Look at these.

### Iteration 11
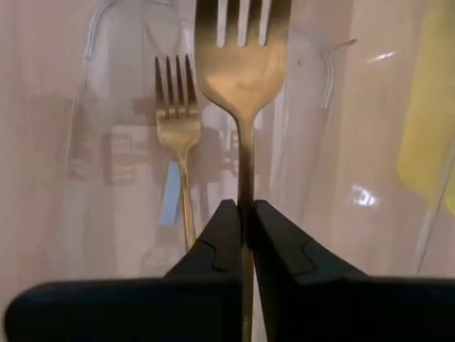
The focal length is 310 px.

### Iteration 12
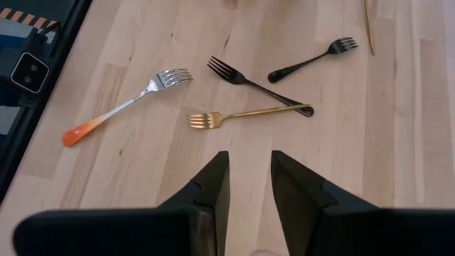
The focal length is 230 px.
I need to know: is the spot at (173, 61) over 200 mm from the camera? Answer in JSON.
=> {"estimate": true}
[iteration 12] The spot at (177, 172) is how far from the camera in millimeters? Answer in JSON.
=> {"estimate_mm": 318}
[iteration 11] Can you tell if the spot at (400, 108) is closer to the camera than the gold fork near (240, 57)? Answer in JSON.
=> {"estimate": false}
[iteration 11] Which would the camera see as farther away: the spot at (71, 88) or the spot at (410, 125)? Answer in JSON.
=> {"estimate": "spot at (410, 125)"}
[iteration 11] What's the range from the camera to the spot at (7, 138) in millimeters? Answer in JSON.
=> {"estimate_mm": 163}
